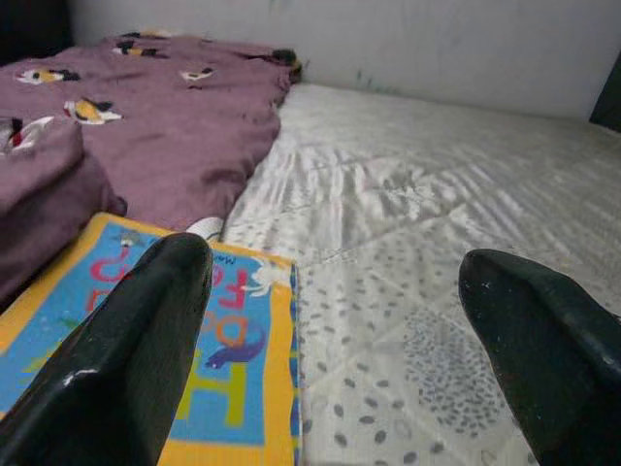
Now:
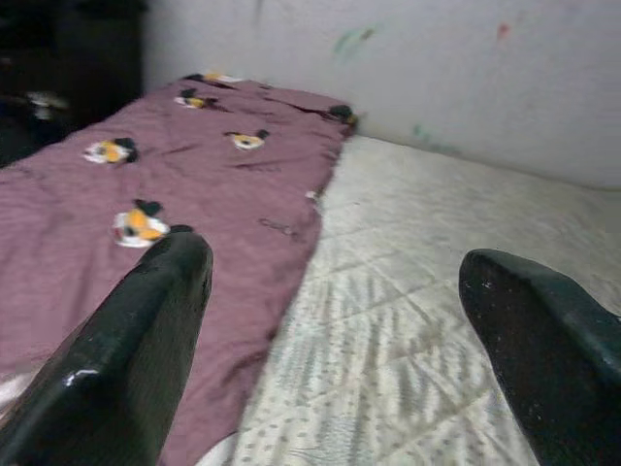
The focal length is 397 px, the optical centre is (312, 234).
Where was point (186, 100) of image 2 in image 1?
[125, 50]
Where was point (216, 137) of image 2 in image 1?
[161, 71]
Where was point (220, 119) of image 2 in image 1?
[163, 62]
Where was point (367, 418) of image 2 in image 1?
[355, 219]
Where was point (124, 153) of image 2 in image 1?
[62, 77]
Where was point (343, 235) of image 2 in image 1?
[302, 130]
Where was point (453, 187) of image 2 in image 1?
[400, 110]
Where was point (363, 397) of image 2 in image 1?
[348, 208]
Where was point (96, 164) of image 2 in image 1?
[32, 84]
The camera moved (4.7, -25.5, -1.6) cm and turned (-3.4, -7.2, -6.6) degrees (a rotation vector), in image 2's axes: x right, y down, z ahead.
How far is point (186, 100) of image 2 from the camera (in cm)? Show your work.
Match in image 1: (125, 50)
Lens distortion: small
Corrected for the turn = (125, 50) rotated by (3.4, 7.2, 6.6) degrees = (201, 13)
Parallax in y = 13 − 100 = -87 px
Pixels from centre = 13 − 234 = -221 px
Depth = (focal length × move down − pixels from centre × move ahead) / parallax = (397 × (-25.5) − (-221) × (-1.6)) / (-87) = (-10123.5 − 353.6) / (-87) = -10477.1 / (-87) = 120.4 cm
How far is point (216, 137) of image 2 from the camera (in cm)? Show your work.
Match in image 1: (161, 71)
Lens distortion: small
Corrected for the turn = (161, 71) rotated by (3.4, 7.2, 6.6) degrees = (233, 36)
Parallax in y = 36 − 137 = -101 px
Pixels from centre = 36 − 234 = -198 px
Depth = (focal length × move down − pixels from centre × move ahead) / parallax = (397 × (-25.5) − (-198) × (-1.6)) / (-101) = (-10123.5 − 316.8) / (-101) = -10440.3 / (-101) = 103.4 cm
